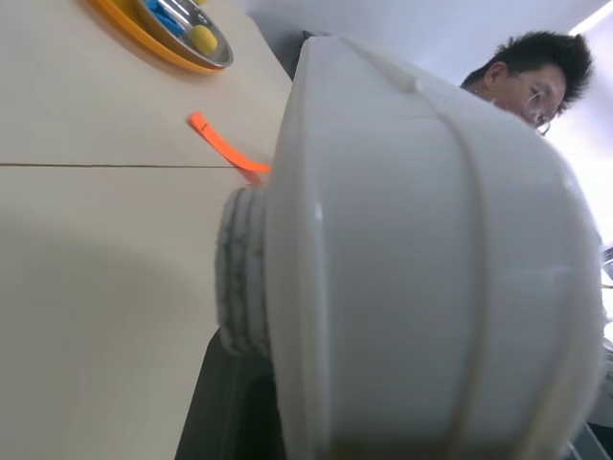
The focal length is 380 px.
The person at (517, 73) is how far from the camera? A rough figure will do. around 851 mm
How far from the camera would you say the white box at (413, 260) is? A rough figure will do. around 51 mm
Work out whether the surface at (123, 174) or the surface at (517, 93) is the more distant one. the surface at (517, 93)
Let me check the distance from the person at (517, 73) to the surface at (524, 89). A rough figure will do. around 43 mm
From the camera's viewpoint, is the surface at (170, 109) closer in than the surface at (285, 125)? no
